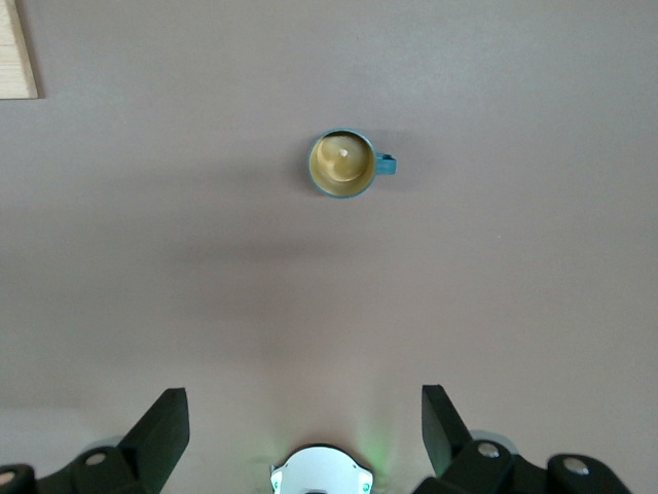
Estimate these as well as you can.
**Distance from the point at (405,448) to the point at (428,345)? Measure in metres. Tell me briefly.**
About 0.217 m, straight-line.

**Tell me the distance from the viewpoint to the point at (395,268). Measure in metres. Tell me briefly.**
About 0.604 m from the camera.

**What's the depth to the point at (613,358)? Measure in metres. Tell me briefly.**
Approximately 0.635 m.

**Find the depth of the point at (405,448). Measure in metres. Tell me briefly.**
I'd estimate 0.714 m.

